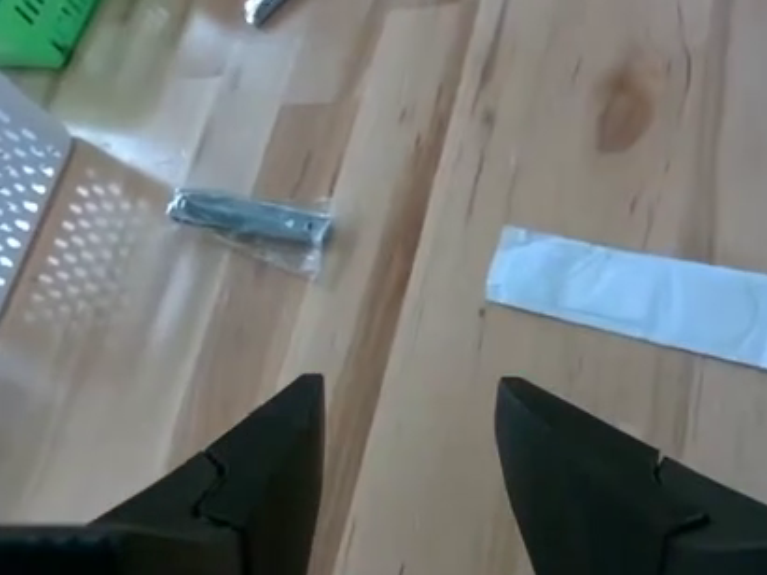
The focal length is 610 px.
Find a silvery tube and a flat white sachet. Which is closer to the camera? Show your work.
Silvery tube: at (247, 219), depth ≈ 25.9 cm
Flat white sachet: at (641, 301), depth ≈ 19.1 cm
Compare the depths: 19.1 < 25.9
Answer: flat white sachet
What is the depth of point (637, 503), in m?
0.063
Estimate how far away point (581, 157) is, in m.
0.215
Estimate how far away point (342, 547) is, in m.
0.206
